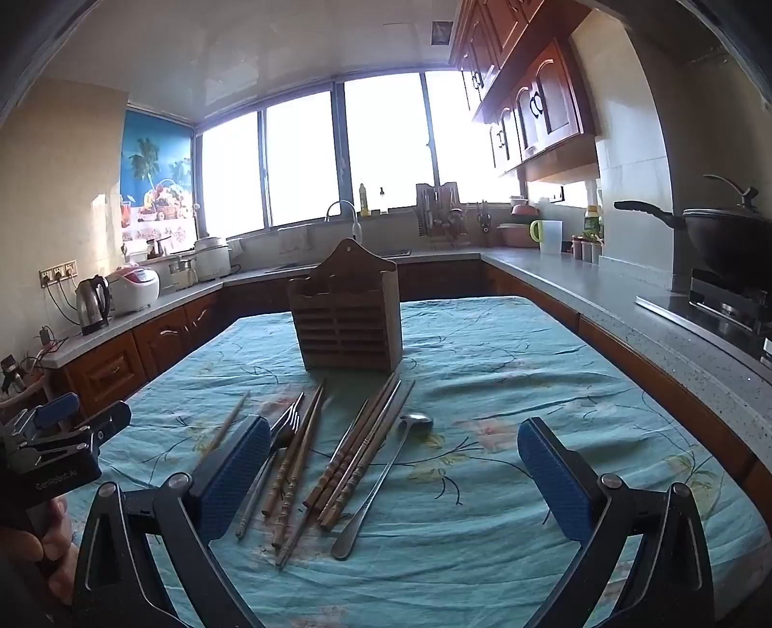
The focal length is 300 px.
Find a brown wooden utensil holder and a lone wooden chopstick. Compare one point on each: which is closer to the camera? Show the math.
Brown wooden utensil holder: pixel (349, 313), depth ≈ 39.2 cm
Lone wooden chopstick: pixel (227, 425), depth ≈ 30.3 cm
Depths: 30.3 < 39.2
Answer: lone wooden chopstick
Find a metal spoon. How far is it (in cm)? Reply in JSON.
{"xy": [386, 474], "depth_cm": 23.0}
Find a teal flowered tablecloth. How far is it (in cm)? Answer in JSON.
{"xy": [507, 387], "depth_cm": 33.5}
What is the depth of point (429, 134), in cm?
181.5
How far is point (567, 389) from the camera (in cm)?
30.6
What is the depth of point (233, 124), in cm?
182.3
